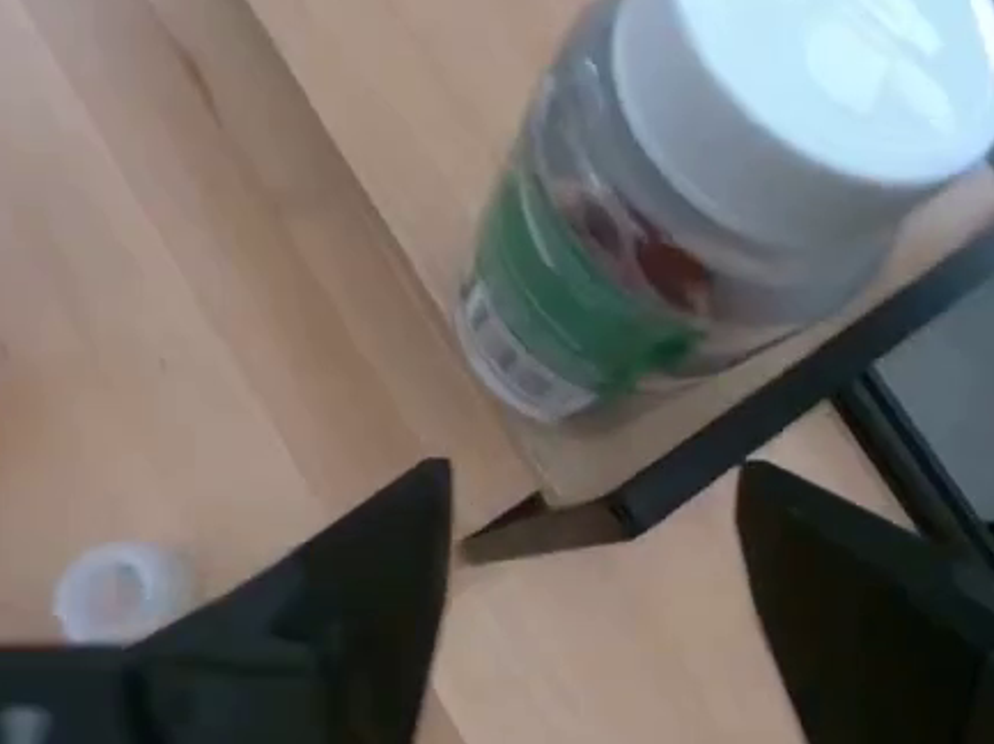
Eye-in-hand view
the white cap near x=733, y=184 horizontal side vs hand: right
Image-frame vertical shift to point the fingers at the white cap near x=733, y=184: up
